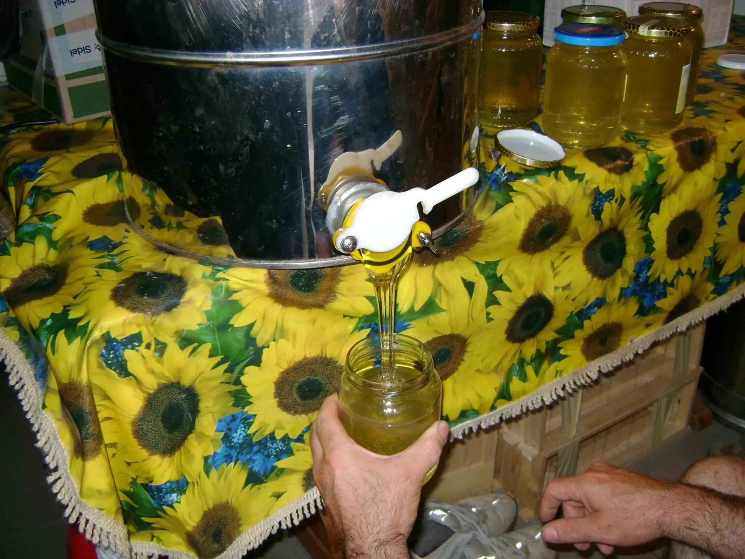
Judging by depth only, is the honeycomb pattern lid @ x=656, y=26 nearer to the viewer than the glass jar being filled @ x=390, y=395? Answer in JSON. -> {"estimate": false}
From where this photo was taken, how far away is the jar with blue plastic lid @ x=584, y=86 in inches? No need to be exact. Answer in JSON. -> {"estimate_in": 43}
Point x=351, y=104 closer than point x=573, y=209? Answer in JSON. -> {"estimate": true}
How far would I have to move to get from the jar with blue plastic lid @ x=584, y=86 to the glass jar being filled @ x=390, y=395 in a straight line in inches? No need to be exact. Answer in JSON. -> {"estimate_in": 19}
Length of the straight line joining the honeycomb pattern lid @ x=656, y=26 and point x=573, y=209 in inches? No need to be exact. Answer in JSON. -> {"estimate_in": 9}
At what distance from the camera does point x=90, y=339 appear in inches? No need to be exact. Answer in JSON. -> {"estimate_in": 33}
